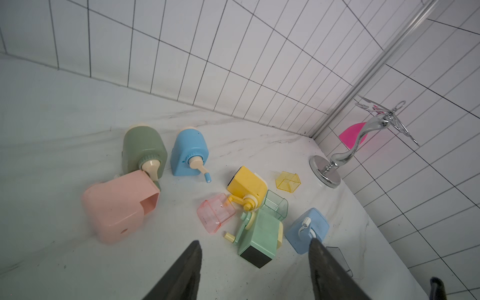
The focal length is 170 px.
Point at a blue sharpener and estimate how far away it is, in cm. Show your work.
Location: (190, 153)
Opposite edges: (186, 128), (191, 175)
Size in the image = √((191 − 186)² + (175 − 128)²) = 47 px
Real size ≈ 9.5 cm
Depth = focal length × real size ÷ size in the image = 170 × 9.5 ÷ 47 = 34.4 cm
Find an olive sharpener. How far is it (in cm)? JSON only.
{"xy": [143, 148], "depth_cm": 26.5}
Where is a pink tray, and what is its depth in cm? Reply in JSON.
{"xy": [215, 213], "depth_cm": 31.5}
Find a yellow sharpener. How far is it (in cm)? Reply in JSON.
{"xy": [247, 186], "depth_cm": 37.1}
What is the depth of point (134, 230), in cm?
24.9
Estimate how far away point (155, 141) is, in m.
0.28
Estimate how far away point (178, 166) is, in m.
0.33
